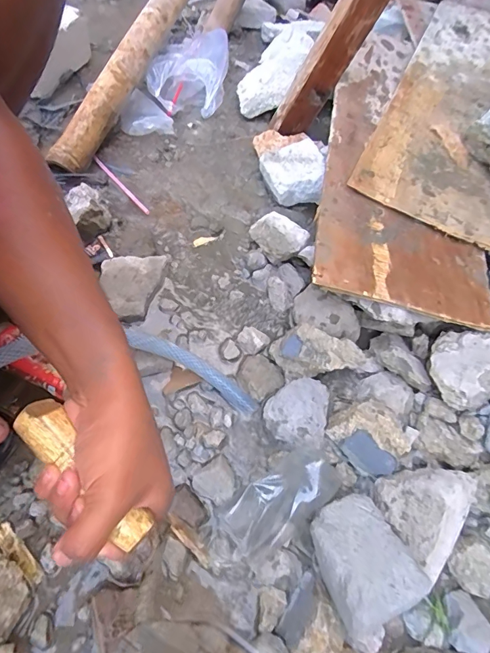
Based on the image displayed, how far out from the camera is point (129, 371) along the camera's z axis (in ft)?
0.912

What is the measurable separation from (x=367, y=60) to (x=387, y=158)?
30.5 centimetres

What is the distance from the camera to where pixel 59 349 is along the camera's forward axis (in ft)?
0.882

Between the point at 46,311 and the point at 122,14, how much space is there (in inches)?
45.42

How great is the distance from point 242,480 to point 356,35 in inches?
29.65

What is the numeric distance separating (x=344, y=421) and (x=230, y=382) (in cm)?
14.4

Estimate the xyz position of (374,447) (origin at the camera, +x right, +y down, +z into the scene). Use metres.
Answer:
(0.148, 0.138, 0.497)

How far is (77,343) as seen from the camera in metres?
0.269

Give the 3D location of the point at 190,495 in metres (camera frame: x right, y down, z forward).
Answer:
(-0.062, 0.183, 0.455)

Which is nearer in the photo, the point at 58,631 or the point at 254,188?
the point at 58,631

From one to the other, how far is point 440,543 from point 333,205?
424 millimetres

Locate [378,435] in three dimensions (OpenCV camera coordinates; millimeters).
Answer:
(153, 125, 503)

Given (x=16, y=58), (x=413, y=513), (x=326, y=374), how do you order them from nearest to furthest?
(x=16, y=58)
(x=413, y=513)
(x=326, y=374)

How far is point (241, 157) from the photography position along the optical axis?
75.1cm

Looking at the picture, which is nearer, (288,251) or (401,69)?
(288,251)

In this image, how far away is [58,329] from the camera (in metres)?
0.267

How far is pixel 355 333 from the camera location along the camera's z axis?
0.585 metres

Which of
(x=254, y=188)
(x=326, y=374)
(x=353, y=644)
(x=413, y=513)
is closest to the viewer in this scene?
(x=353, y=644)

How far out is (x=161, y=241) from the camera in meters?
0.623

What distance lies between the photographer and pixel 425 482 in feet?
1.585

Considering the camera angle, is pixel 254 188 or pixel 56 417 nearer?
pixel 56 417

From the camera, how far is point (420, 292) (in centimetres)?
53.9

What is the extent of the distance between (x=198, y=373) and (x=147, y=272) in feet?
0.556
